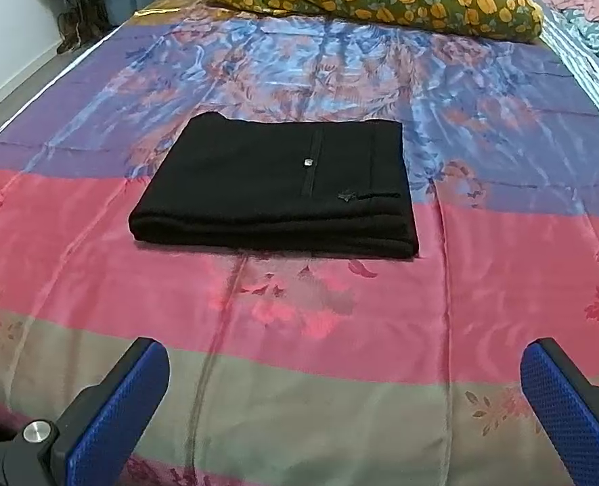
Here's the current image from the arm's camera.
- Camera-to-spot at pixel (290, 172) range (centimetres)? Round it.
- The estimated depth of the spot at pixel (290, 172) from the camera is 48 cm.
- Less than 93 cm between the lens and the spot at pixel (223, 167)?
- yep
- How much distance separates the camera from the spot at pixel (269, 437) (centimetres)? Round it.
- The spot at pixel (269, 437) lies at roughly 31 cm from the camera.
- The spot at pixel (139, 181) from the spot at pixel (523, 153), distance (centimetres)? Round it.
- From the spot at pixel (139, 181) to the spot at pixel (523, 153) it is 59 cm.
- What distance separates the spot at pixel (139, 181) from the camera (centimetres)? Round it.
- The spot at pixel (139, 181) sits 56 cm from the camera.
- is the camera less than 31 cm away from the spot at pixel (523, 153)
- nope
- does the spot at pixel (94, 129) sit closer to the lens than the spot at pixel (179, 416) does
- nope
